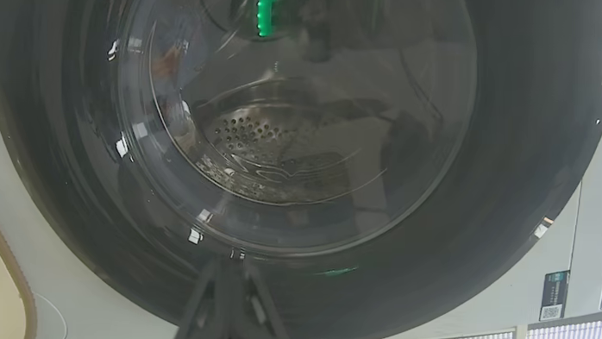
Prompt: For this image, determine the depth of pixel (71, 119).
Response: Approximately 347 mm.

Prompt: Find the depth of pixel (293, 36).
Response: 370 mm from the camera.

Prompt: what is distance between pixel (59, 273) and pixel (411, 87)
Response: 420 mm

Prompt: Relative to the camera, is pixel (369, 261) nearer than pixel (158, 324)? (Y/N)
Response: Y.

